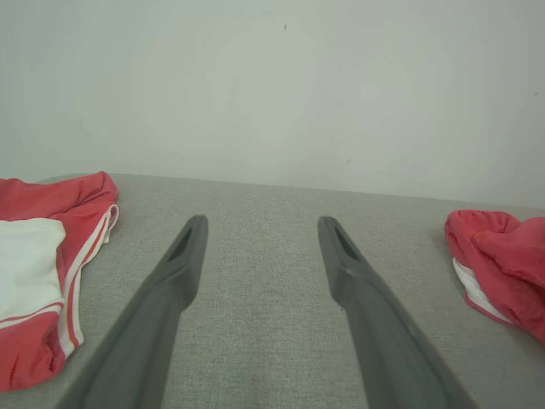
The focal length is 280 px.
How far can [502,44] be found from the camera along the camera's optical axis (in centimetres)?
56.7

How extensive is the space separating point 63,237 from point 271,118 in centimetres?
45.6

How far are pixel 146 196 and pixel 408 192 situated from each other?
60.6 centimetres

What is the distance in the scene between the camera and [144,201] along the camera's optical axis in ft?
1.162

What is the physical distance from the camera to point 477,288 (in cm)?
27.0

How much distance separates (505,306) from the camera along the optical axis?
0.765 ft

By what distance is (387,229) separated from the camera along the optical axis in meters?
0.363

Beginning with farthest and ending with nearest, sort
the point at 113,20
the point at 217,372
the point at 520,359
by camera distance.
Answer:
the point at 113,20
the point at 520,359
the point at 217,372

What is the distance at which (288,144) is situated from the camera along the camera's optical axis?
0.614 metres

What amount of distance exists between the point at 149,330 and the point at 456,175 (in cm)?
79.1

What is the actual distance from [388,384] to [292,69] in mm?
580

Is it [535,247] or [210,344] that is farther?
[535,247]

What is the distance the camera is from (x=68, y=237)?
249mm

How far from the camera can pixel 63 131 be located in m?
0.553

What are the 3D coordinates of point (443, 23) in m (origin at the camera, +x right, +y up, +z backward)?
(0.324, 0.345, -0.541)

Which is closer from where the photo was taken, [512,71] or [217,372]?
[217,372]

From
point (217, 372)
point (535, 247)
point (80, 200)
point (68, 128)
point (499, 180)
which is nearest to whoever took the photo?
point (217, 372)

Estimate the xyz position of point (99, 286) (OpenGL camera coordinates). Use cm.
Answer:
(-14.9, -7.1, -22.2)

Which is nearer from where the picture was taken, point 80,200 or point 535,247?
point 535,247

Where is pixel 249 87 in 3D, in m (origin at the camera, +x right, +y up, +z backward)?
(-0.046, 0.234, -0.557)

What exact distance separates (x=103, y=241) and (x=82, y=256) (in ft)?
0.092

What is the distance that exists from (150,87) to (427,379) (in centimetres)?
61.7

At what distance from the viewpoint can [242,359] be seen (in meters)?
0.187
